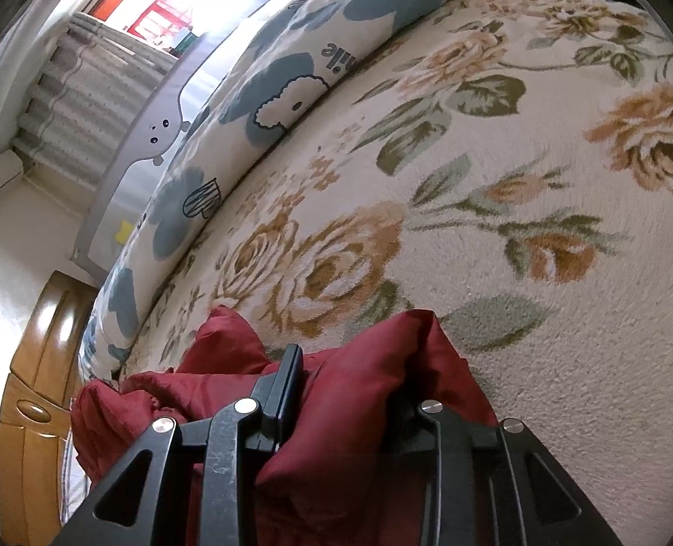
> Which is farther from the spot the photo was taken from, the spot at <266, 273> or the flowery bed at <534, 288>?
The spot at <266, 273> lies farther out.
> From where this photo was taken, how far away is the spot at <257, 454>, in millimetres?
Estimated at 67 mm.
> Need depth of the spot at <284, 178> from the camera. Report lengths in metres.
I'd say 0.390 m.
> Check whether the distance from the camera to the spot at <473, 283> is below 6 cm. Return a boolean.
false
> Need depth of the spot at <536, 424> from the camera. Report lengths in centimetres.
8.8 cm or so.
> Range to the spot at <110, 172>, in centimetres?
I'd say 98.6 cm.
